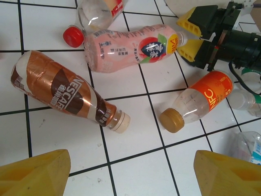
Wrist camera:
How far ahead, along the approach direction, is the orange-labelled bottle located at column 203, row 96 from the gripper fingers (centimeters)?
18.0 centimeters
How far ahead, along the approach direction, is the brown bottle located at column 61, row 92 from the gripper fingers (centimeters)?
11.3 centimeters
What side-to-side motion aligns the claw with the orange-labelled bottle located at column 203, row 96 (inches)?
right by 4.9 inches
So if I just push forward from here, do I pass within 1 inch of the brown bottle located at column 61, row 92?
nope
